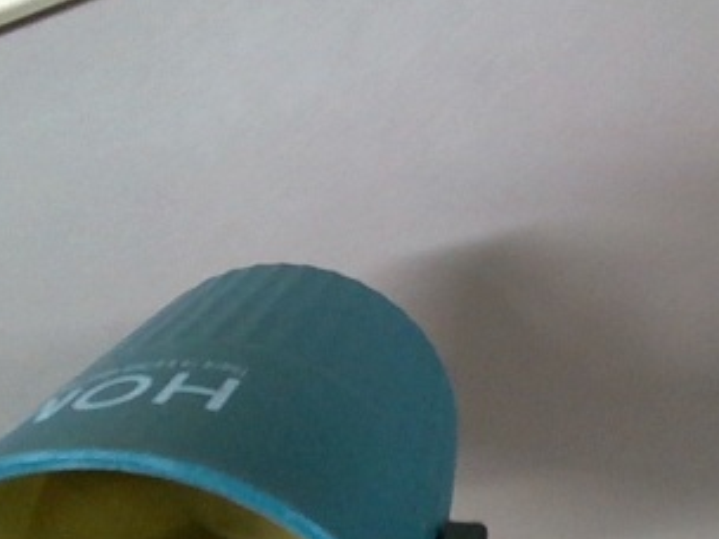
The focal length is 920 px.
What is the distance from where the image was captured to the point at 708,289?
0.272m

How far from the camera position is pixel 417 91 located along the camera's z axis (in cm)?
28.6

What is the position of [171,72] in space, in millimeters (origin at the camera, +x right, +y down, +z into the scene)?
(-60, -64, 308)

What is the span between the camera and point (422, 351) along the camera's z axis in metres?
0.179

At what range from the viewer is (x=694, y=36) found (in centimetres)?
25.8

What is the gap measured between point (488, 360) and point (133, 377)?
177 mm

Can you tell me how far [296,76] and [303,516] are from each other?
203 mm

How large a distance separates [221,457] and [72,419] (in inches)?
0.91

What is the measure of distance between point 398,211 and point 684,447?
4.71 inches

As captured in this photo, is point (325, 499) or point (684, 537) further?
point (684, 537)

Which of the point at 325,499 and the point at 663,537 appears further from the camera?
the point at 663,537

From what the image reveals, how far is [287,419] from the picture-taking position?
5.15 inches

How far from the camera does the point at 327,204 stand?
302 millimetres

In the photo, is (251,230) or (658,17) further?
(251,230)

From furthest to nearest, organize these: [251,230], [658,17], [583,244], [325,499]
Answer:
[251,230]
[583,244]
[658,17]
[325,499]

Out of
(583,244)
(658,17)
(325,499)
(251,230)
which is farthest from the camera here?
(251,230)

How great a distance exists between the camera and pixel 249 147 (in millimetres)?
306

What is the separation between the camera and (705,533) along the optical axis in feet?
0.948

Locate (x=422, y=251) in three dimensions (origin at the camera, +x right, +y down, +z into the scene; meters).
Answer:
(0.021, -0.006, 0.296)

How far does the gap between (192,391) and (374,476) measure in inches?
1.11

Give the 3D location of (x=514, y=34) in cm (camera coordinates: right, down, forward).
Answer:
(4.7, -7.2, 27.3)

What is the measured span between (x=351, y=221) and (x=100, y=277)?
0.093 metres

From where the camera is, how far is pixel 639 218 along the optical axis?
0.897ft
